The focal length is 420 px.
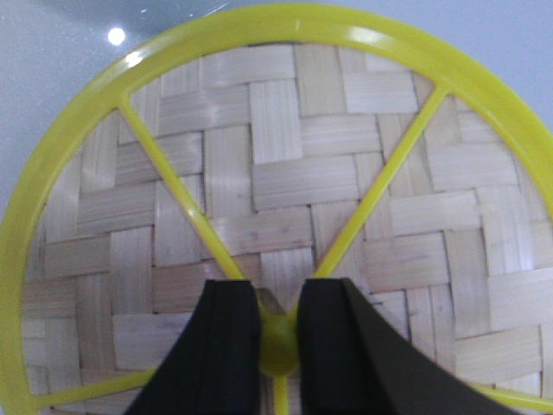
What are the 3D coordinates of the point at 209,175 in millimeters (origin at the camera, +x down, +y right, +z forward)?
(-7, -21, 139)

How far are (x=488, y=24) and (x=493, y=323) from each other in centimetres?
11.3

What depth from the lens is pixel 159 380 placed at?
0.07m

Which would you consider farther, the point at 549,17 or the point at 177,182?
the point at 549,17

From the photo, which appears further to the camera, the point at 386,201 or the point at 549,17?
the point at 549,17

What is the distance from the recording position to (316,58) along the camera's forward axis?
0.15m

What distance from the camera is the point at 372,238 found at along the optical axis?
5.22 inches

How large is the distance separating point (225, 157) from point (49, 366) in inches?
3.73

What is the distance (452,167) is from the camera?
0.14 metres

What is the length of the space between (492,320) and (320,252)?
5.9cm

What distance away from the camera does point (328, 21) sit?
149 millimetres

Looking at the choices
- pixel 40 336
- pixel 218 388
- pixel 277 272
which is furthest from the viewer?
pixel 40 336

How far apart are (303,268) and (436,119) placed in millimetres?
66

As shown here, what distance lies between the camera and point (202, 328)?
0.288 feet

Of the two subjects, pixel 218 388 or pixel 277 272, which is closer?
pixel 218 388

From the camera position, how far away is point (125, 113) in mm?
149

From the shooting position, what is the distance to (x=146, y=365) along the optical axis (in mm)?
136

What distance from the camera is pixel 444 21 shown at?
6.62 inches

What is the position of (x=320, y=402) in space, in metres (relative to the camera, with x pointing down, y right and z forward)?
(0.036, 0.008, 0.075)

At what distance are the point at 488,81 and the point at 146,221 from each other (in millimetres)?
124

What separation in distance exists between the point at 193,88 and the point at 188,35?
2.1 cm

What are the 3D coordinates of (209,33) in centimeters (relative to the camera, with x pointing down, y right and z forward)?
(-5.8, -2.3, 15.2)

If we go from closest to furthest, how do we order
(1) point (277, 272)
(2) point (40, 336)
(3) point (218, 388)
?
(3) point (218, 388), (1) point (277, 272), (2) point (40, 336)
